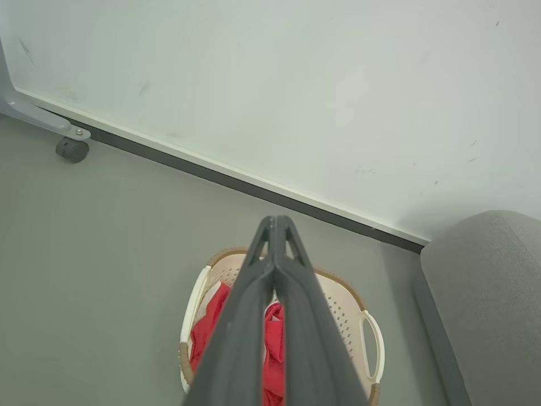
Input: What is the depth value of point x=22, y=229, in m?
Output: 0.494 m
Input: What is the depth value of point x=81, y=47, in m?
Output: 0.579 m
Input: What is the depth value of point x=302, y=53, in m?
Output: 0.560 m
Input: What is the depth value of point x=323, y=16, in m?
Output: 0.517 m
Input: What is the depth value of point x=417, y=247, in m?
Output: 0.875 m
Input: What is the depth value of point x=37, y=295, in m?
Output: 0.433 m
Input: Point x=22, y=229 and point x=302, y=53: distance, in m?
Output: 0.638 m
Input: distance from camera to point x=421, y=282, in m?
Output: 0.704 m
